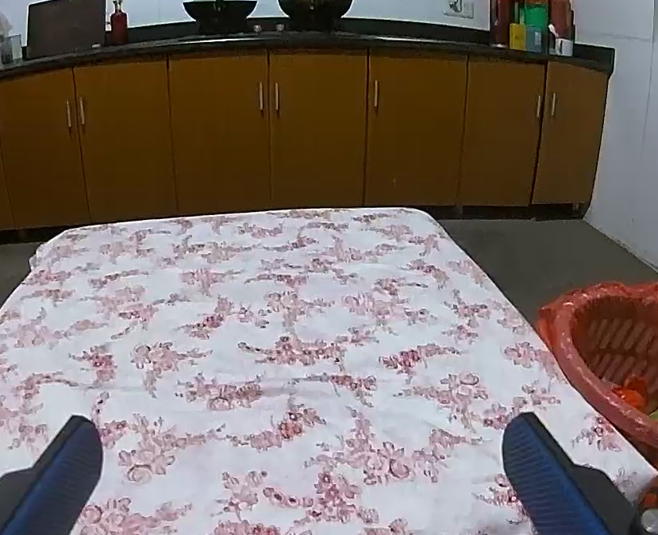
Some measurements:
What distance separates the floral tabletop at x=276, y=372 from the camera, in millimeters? 386 millimeters or so.
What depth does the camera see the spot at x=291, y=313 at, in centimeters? That's 47.0 centimeters.
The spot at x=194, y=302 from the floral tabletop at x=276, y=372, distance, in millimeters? Somewhere around 140 millimeters.
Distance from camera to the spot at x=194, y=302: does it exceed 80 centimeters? no
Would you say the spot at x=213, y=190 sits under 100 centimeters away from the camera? no
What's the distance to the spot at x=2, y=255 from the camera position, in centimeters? It's roughly 172.7 centimeters from the lens.
